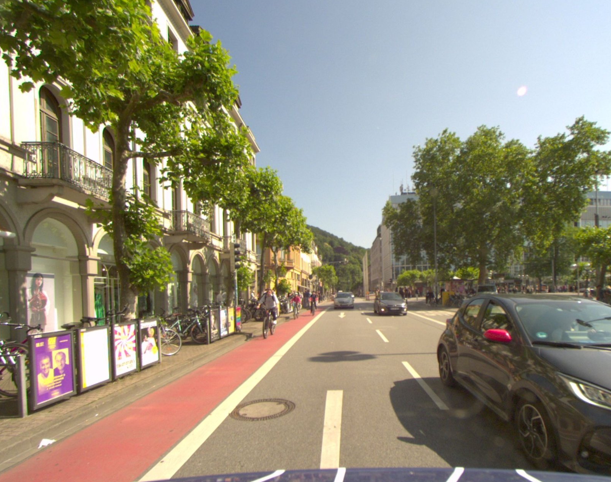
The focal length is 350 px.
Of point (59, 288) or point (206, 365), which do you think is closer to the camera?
point (206, 365)

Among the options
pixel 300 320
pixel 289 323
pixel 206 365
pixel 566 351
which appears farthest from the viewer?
pixel 300 320

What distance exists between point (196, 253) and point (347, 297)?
15.9 m

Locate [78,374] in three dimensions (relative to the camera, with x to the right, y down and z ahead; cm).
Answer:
(-330, 198, 525)

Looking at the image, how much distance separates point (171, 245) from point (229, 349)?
344 inches

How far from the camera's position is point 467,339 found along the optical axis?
500 centimetres

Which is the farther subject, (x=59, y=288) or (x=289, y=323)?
(x=289, y=323)

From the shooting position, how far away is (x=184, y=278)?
19.5m

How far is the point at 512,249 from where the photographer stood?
35610 mm

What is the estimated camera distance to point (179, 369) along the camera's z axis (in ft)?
24.6

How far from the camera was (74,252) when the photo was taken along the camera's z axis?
12215 millimetres

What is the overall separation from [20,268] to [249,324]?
9.38 metres

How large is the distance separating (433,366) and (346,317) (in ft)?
54.7

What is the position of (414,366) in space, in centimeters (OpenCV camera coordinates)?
(256, 289, 752)

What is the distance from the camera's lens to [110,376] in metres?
5.83

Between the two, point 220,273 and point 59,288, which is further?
point 220,273

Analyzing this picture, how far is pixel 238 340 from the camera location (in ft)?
38.4

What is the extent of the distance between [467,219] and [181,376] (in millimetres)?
28865

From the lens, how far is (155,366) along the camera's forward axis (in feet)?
23.5

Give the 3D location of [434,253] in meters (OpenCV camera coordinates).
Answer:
(14.16, 1.40, 36.67)

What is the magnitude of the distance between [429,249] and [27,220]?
121ft

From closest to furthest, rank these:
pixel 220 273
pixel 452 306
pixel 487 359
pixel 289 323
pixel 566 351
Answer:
pixel 487 359 → pixel 566 351 → pixel 289 323 → pixel 220 273 → pixel 452 306

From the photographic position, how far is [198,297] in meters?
23.4
